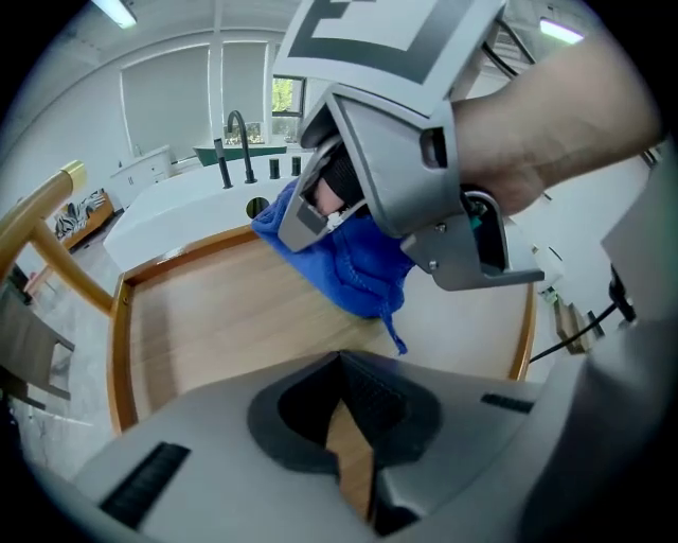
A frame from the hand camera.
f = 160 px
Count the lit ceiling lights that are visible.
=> Two
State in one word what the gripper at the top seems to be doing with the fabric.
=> Grasping
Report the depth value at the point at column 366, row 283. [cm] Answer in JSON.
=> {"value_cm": 12.6}
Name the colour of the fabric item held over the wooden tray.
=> Blue
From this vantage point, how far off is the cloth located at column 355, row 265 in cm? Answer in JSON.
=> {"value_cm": 12.9}
